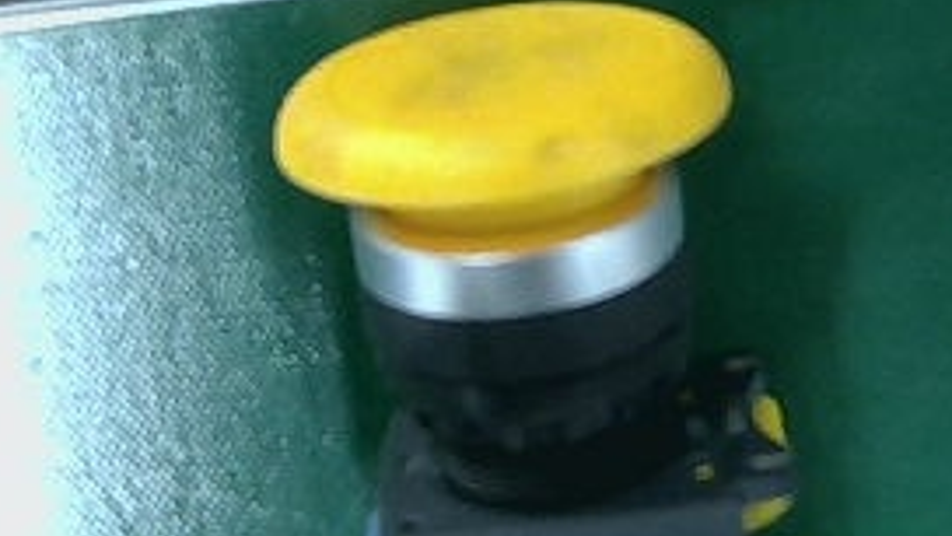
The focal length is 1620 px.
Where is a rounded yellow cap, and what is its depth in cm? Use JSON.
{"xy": [502, 117], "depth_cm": 14.5}
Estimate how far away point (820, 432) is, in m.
0.167
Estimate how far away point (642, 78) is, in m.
0.149
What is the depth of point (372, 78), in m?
0.152
